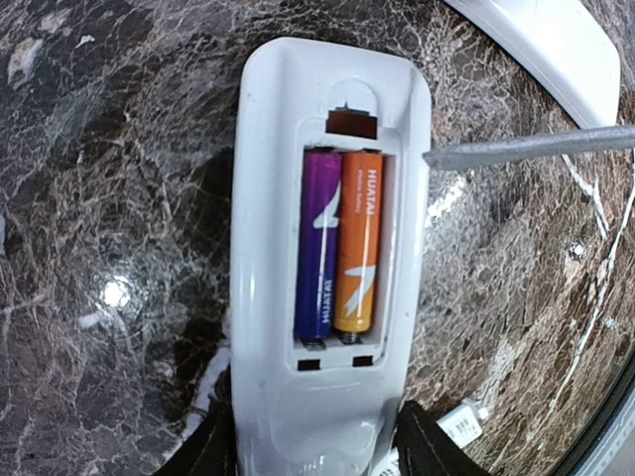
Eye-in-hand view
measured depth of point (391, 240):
7.8cm
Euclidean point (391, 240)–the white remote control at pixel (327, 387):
3.9cm
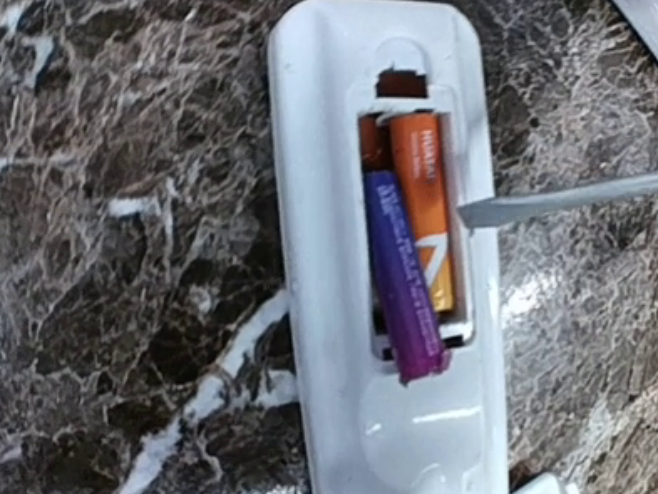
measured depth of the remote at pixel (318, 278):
11.4cm
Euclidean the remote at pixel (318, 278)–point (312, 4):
5.7cm
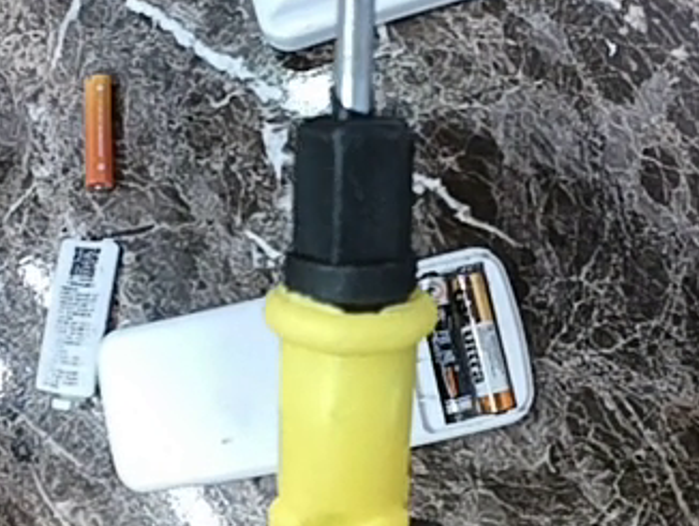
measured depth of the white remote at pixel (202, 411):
21.8cm
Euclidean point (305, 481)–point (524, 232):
17.0cm
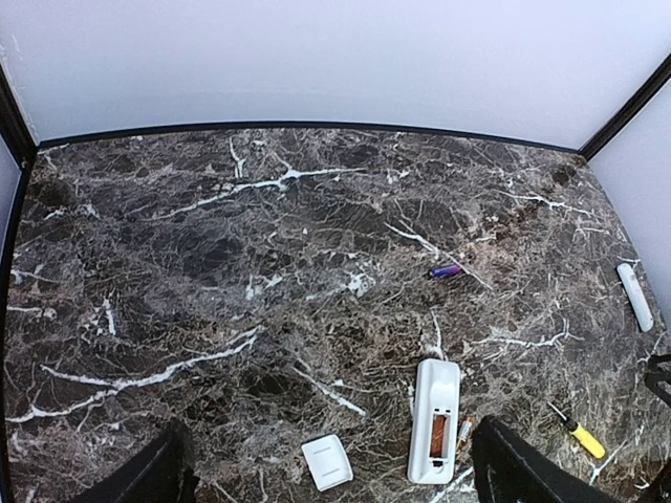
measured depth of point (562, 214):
56.9cm
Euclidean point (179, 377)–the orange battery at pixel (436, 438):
25.9cm
